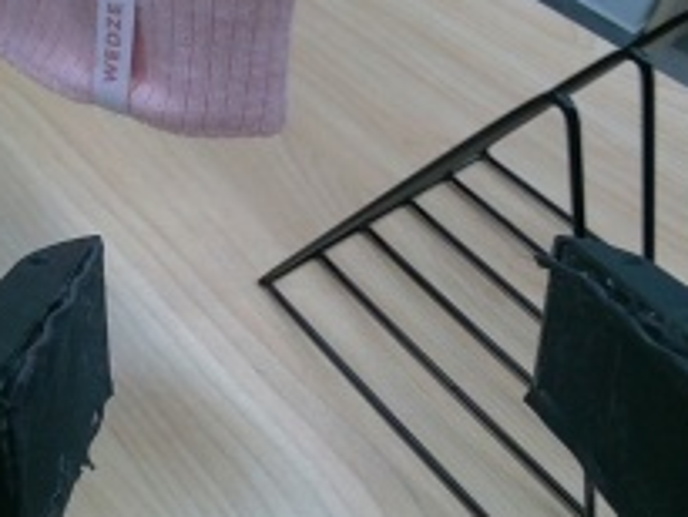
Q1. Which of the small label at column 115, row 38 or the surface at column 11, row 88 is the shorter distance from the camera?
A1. the small label at column 115, row 38

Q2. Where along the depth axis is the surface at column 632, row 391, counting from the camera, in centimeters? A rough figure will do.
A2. 8cm

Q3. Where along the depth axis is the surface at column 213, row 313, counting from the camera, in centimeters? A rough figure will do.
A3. 33cm

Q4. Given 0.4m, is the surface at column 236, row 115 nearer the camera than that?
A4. yes

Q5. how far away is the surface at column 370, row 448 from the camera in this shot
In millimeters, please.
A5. 305mm

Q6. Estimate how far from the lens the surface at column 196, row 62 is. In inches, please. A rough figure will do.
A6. 7in

